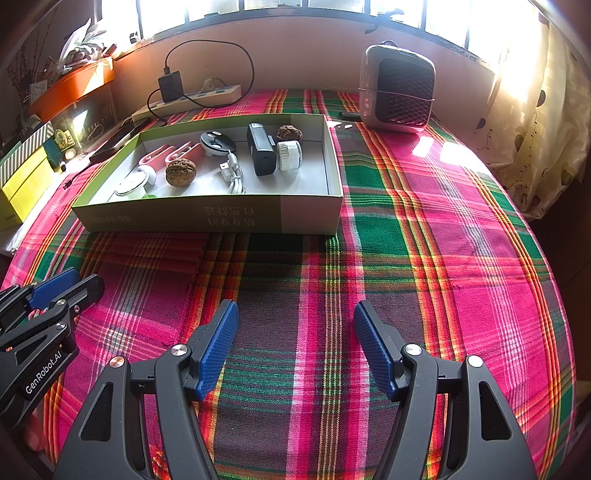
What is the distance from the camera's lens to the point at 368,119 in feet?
0.890

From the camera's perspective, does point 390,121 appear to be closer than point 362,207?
No

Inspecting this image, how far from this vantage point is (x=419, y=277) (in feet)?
0.445

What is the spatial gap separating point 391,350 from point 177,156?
251 millimetres

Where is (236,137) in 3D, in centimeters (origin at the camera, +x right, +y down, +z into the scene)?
(-6.8, -12.8, 23.8)

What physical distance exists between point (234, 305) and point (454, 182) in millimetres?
266

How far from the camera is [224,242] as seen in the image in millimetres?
153

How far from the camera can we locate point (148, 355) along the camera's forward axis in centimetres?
10.3

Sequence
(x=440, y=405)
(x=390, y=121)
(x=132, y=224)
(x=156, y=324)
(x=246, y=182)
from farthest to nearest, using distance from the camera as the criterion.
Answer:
1. (x=390, y=121)
2. (x=246, y=182)
3. (x=132, y=224)
4. (x=156, y=324)
5. (x=440, y=405)

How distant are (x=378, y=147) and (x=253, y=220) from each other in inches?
7.57

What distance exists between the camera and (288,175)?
7.86 inches

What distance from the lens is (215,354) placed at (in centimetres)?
8.0

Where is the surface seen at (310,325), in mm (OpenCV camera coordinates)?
(9, 42, 119)

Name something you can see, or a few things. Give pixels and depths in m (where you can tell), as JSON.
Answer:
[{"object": "green shallow box", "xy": [207, 218], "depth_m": 0.144}, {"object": "white cable", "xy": [233, 174]}, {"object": "small heater", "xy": [397, 94], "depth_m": 0.230}, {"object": "white cylinder", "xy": [289, 155], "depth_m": 0.185}, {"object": "walnut", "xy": [180, 172], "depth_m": 0.177}]

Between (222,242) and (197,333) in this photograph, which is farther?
(222,242)

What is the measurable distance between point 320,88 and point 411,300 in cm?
51.4

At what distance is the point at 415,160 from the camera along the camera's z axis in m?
0.233

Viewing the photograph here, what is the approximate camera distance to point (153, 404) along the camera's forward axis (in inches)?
3.32
